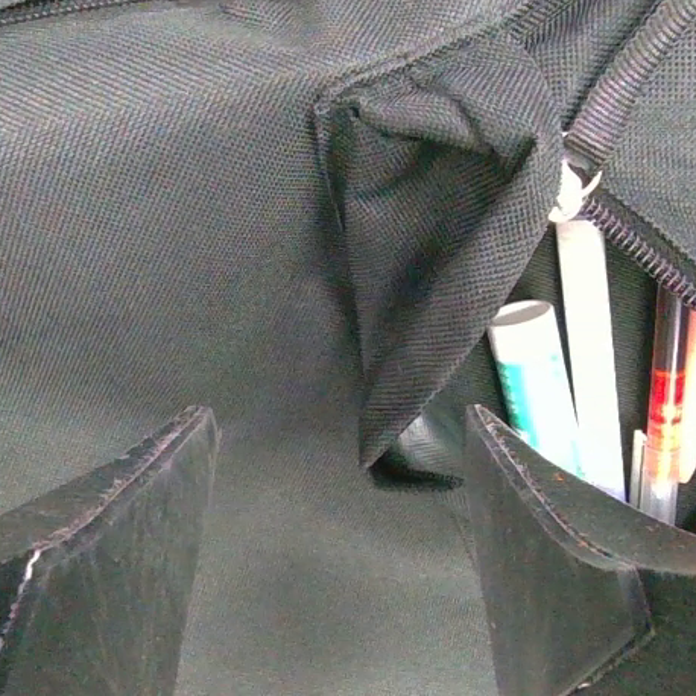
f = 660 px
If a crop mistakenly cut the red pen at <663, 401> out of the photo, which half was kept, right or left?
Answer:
Left
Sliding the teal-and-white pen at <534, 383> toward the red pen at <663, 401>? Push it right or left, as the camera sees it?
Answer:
Right
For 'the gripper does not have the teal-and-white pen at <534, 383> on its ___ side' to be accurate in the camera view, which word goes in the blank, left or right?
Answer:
Left
